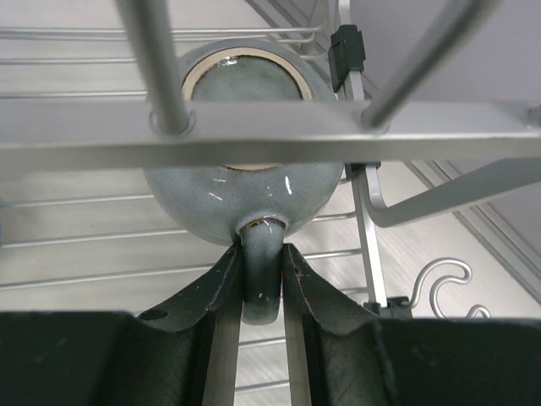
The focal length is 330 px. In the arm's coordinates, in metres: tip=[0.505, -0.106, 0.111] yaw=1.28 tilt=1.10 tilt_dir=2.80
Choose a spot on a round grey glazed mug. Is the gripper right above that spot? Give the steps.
Round grey glazed mug: pixel (245, 190)
Going straight down, the gripper lands at: (262, 250)
Error right in the picture ≈ -0.009 m
Error up in the picture ≈ 0.020 m
Picture right, in the arm's axes = (cos(yaw), sin(yaw)) = (cos(1.28), sin(1.28)) = (0.287, 0.958)
Picture up, in the arm's axes = (-sin(yaw), cos(yaw)) = (-0.958, 0.287)
Move = error right · picture right + error up · picture up = -0.009 · (0.287, 0.958) + 0.020 · (-0.958, 0.287) = (-0.022, -0.003) m
New position = tip + move = (0.505, -0.106) + (-0.022, -0.003) = (0.483, -0.109) m
Distance to move = √((-0.022)² + (-0.003)²) = 0.022 m
Lined up (within 0.02 m)? 0.022 ≥ 0.02, so no
